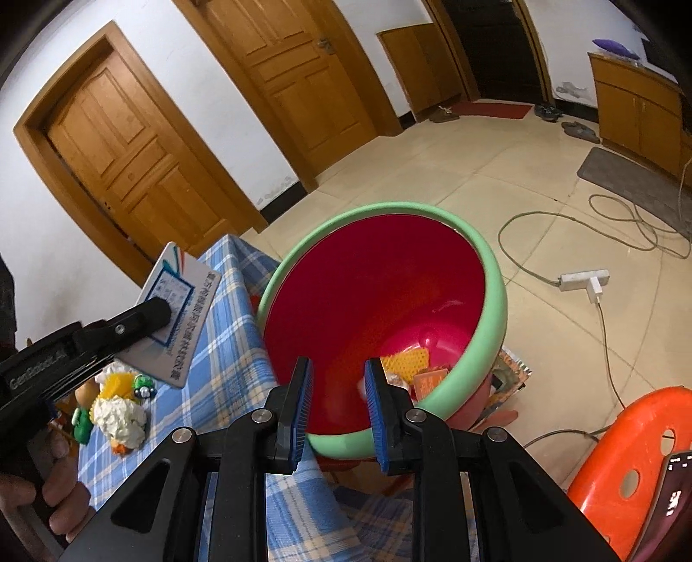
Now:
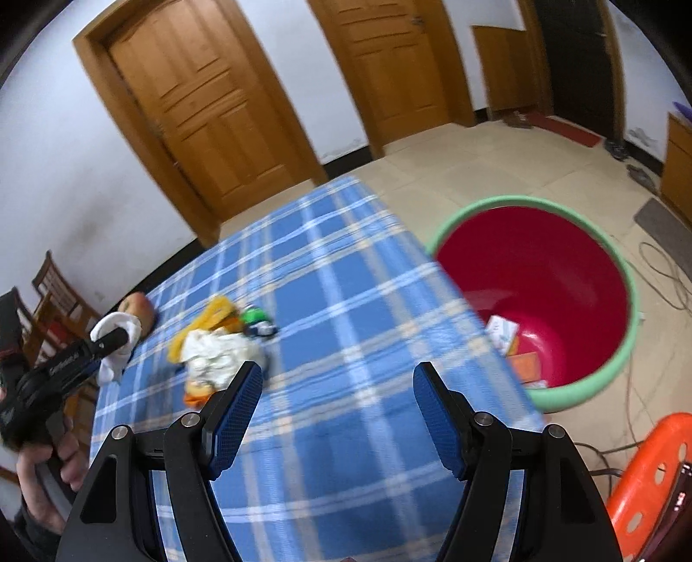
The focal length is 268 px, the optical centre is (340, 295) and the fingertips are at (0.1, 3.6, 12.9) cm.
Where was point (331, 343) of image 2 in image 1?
[177, 400]
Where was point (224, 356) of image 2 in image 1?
[111, 415]
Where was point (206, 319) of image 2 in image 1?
[107, 390]
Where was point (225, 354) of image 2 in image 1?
[111, 414]
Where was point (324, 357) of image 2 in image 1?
[173, 411]
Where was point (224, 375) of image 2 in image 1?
[114, 429]
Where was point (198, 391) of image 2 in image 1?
[114, 443]
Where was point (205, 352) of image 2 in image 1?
[101, 413]
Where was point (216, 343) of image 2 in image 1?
[109, 407]
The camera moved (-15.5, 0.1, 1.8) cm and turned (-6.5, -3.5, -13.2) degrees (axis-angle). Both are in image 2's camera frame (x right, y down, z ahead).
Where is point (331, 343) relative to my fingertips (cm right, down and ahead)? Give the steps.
Same point in image 1: (177, 400)
Lens distortion: too large to triangulate
Depth ~ 21.4 cm
Right of the camera = (x - centre x) * depth / focal length = (331 - 340) * 21.4 / 268 = -0.7 cm
Down from the camera = (y - centre y) * depth / focal length = (343 - 295) * 21.4 / 268 = 3.8 cm
From the fingertips = (right, down, depth) - fingertips = (-0.7, 3.8, 21.4) - (0.1, 3.6, 12.9) = (-0.8, 0.2, 8.5) cm
Between the fingers? no
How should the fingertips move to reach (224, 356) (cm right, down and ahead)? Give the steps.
Same point in image 1: (111, 415)
Lens distortion: too large to triangulate
Depth ~ 18.4 cm
Right of the camera ~ -8.7 cm
Down from the camera ~ 4.5 cm
From the fingertips = (right, down, depth) - fingertips = (-8.7, 4.5, 18.4) - (0.1, 3.6, 12.9) = (-8.8, 0.9, 5.5) cm
Between the fingers? no
